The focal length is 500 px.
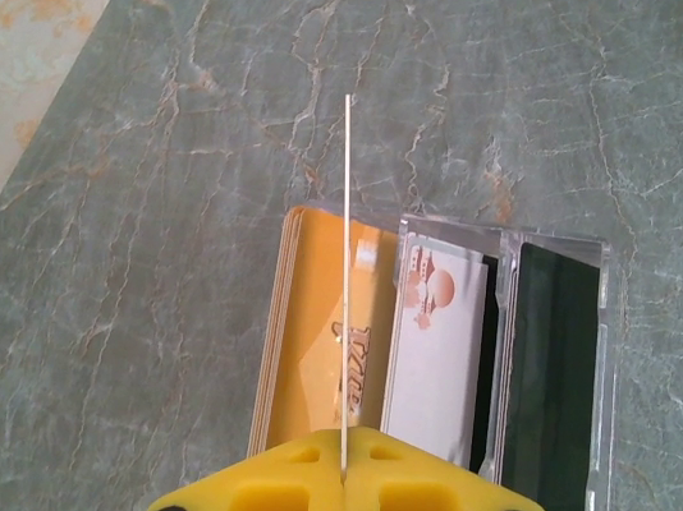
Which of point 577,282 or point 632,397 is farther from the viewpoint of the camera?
point 632,397

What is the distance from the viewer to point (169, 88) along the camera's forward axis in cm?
26.9

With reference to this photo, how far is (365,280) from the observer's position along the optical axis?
0.550ft

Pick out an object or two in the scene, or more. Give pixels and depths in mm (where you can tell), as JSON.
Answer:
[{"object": "clear tray", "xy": [560, 261]}, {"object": "white card", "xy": [435, 345], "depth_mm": 164}, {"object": "dark card", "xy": [550, 371], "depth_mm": 159}]

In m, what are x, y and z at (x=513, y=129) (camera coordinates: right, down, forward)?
(0.076, -0.056, 0.224)

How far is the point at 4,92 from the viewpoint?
268mm

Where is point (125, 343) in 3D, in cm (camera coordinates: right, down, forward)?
(-10.5, 4.3, 24.3)

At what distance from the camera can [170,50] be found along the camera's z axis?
0.274 meters

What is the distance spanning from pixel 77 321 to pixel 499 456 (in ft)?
0.686

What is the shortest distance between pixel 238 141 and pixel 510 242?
14.7 cm

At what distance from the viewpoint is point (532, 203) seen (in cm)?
21.6

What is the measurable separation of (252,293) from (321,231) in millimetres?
82

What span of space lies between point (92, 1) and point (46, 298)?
0.563 feet

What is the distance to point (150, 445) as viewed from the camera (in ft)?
0.752

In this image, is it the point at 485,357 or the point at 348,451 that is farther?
the point at 485,357

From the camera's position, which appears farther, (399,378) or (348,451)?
(399,378)

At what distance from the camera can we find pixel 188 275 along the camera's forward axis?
0.243 meters

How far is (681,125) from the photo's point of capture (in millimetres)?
209
